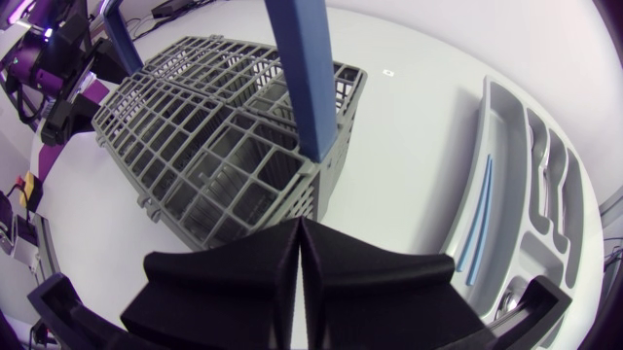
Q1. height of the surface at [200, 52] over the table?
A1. 12.1 cm

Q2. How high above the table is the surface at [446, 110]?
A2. 0.0 cm

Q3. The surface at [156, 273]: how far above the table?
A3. 16.5 cm

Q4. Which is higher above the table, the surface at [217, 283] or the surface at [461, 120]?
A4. the surface at [217, 283]

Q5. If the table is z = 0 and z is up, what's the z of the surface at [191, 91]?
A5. 11.6 cm

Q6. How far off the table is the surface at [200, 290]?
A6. 16.2 cm

